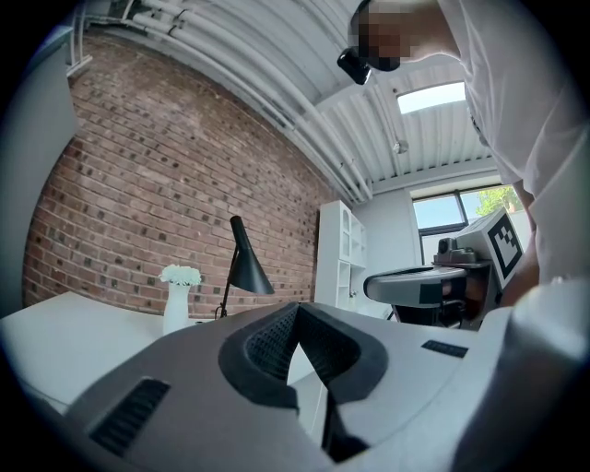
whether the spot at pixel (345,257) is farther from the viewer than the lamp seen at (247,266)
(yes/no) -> Yes
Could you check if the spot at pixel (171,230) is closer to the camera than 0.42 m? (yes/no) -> No
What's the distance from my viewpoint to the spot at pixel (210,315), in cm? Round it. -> Its depth is about 68 cm.
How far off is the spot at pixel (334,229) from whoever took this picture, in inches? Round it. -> About 58 in from the camera.
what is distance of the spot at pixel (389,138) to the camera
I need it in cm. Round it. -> About 164 cm.
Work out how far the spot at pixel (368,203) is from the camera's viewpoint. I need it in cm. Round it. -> It's roughly 263 cm from the lens.
